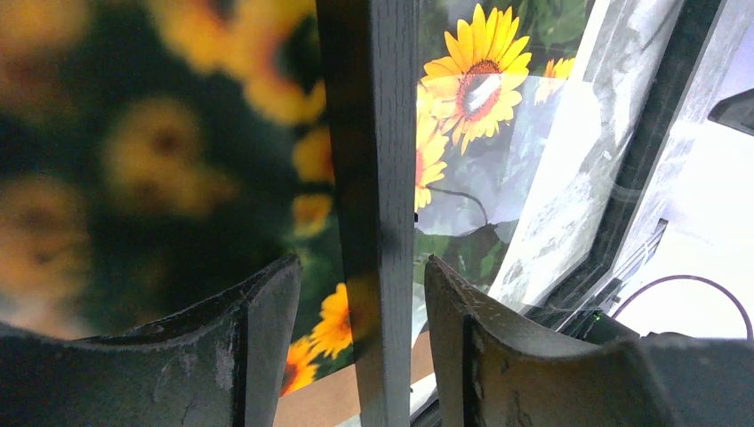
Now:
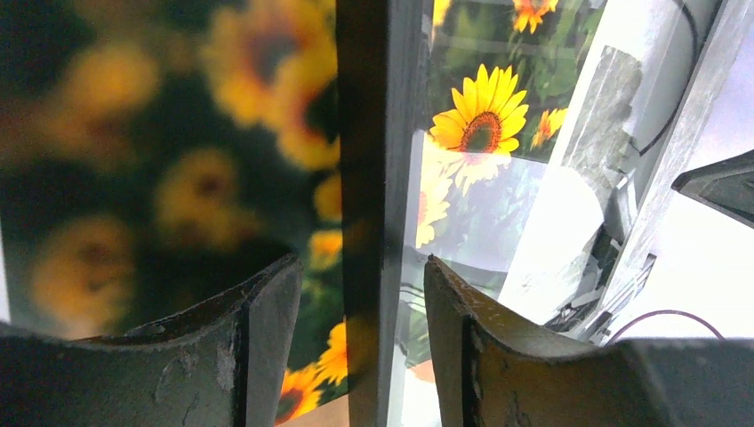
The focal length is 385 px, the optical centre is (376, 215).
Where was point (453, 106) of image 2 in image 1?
[446, 52]
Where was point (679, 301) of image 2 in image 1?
[696, 266]
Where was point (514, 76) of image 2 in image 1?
[514, 19]
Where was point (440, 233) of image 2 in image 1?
[437, 196]
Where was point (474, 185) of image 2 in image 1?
[473, 143]
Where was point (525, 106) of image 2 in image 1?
[528, 54]
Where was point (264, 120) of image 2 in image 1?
[225, 64]
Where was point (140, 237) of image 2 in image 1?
[91, 200]
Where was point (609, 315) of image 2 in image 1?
[619, 282]
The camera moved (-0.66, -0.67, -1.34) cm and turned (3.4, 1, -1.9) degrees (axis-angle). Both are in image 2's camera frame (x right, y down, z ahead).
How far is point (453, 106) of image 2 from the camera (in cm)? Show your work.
Same point in image 1: (446, 52)
Lens distortion: small
Without the rotation = (446, 52) rotated by (-3.4, -1, 1.9) degrees = (442, 81)
Shift in y = 81 - 106 = -25 px
Pixels from centre = 81 - 215 = -134 px
Depth = (focal length · move down - pixels from centre · move ahead) / shift = (385 · (-0.67) - (-134) · (-1.34)) / (-25) = (-257.95 - 179.56) / (-25) = -437.51 / (-25) = 17.5 cm
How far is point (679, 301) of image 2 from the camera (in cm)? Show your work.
Same point in image 1: (696, 266)
Lens distortion: small
Without the rotation = (696, 266) rotated by (-3.4, -1, 1.9) degrees = (686, 299)
Shift in x = 686 - 679 = 7 px, too small to triangulate
Depth by eye ≈ 70.0 cm
